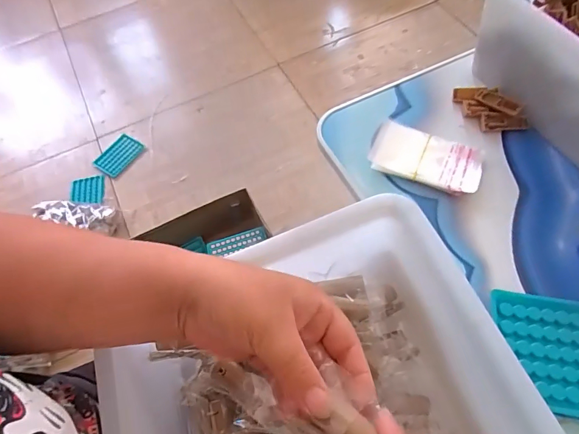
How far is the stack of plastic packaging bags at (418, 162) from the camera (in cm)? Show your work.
Endpoints: (372, 142), (481, 179)
Physical span ≈ 12.2 cm
Span in the image = √((481 − 372)² + (179 − 142)²) = 115 px
Focal length ≈ 400 px
Distance from the camera = focal length × physical span / span in the image = 400 × 12.2 / 115 = 42.4 cm
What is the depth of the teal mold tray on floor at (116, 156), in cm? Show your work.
Endpoints: (102, 173), (137, 140)
Physical span ≈ 14.1 cm
Span in the image = √((137 − 102)² + (173 − 140)²) = 48 px
Distance from the camera = focal length × physical span / span in the image = 400 × 14.1 / 48 = 117.5 cm
